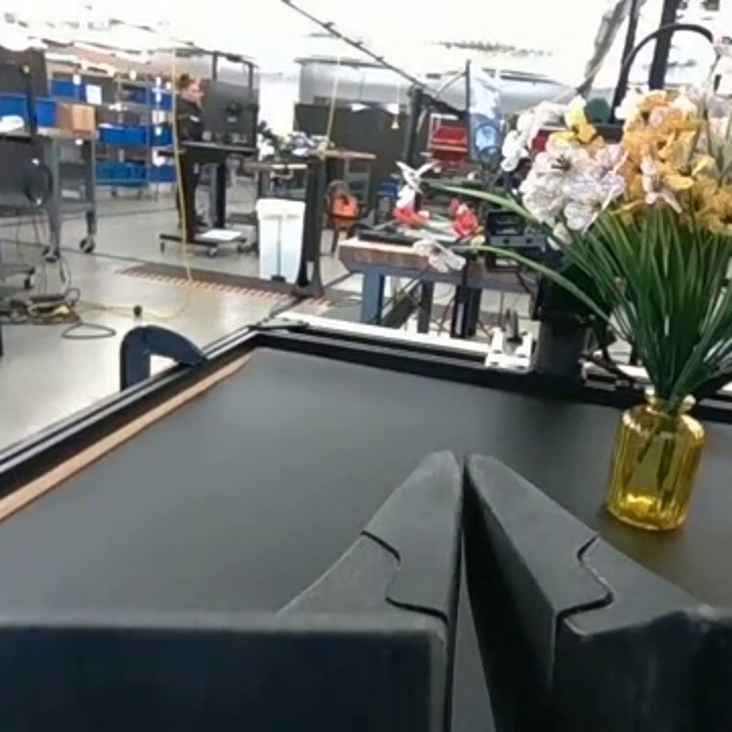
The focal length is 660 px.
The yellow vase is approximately 2.3 in in width.
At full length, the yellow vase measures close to 3.6 in.
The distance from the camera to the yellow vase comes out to 18.7 in.
